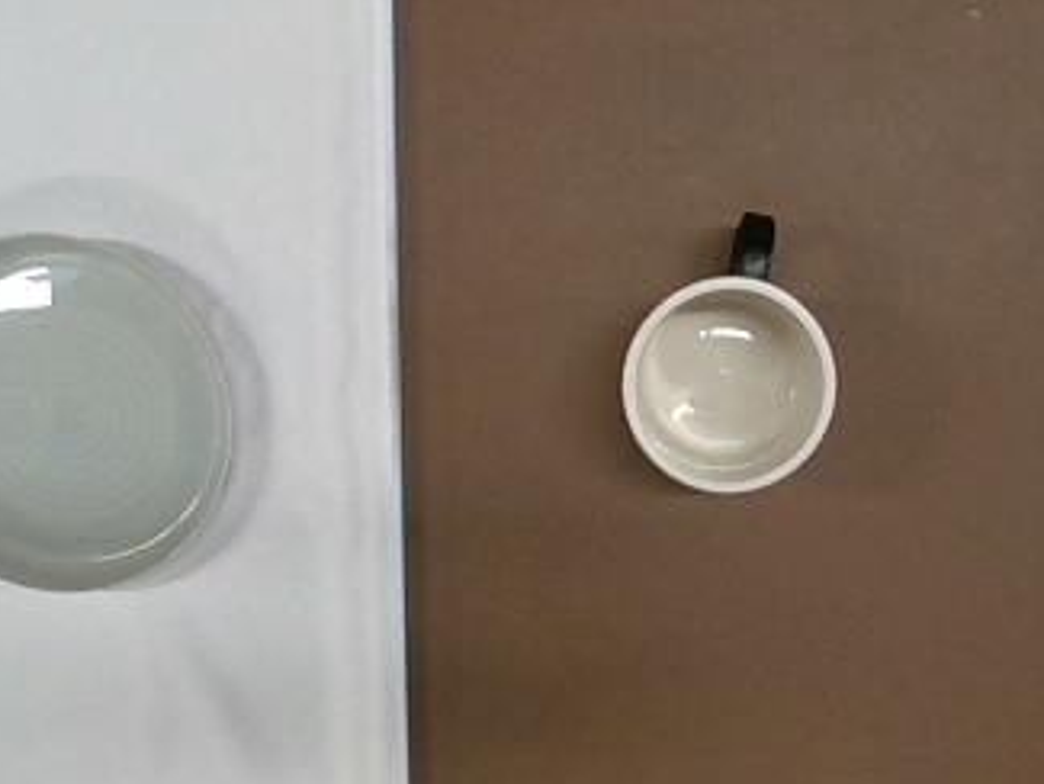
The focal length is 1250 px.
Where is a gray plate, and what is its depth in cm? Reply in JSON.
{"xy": [56, 409], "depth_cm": 64.4}
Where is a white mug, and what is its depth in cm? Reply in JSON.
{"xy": [730, 383], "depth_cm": 63.3}
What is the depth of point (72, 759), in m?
0.69
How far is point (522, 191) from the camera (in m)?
0.62
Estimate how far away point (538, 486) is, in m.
0.65
